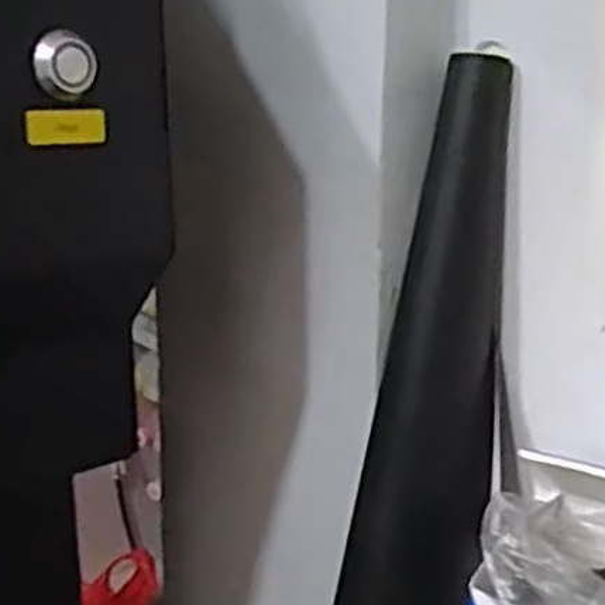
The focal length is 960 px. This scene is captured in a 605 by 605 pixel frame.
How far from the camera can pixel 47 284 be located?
55.4cm

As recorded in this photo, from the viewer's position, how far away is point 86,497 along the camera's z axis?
1.831m

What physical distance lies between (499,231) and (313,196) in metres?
0.121

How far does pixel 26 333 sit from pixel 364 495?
0.228m

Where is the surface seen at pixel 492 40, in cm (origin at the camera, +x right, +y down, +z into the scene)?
(10.9, -15.0, 56.3)

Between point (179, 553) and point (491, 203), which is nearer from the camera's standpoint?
point (491, 203)

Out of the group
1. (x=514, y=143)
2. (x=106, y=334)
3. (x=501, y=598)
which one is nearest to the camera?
(x=501, y=598)

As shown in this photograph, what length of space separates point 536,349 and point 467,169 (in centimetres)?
11.2

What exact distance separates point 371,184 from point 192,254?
0.645 feet

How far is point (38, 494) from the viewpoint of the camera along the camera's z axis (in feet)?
1.968

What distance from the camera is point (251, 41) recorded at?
635 millimetres

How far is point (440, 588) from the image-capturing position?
57.5 cm

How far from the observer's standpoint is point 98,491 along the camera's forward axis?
185.7 centimetres

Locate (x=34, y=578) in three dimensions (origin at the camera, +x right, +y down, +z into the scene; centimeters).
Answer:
(-17.7, 18.2, 61.4)

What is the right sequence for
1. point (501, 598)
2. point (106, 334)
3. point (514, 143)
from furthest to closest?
point (106, 334)
point (514, 143)
point (501, 598)

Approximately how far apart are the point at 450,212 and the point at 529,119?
0.219 feet

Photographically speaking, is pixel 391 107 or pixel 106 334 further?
pixel 106 334

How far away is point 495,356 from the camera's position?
22.72 inches

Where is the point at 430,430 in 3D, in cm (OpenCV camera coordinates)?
(7.6, 7.7, 57.0)

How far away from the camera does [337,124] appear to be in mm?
589

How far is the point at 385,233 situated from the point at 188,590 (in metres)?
0.404

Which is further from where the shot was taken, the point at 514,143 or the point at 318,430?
the point at 318,430

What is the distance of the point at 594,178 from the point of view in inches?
20.54
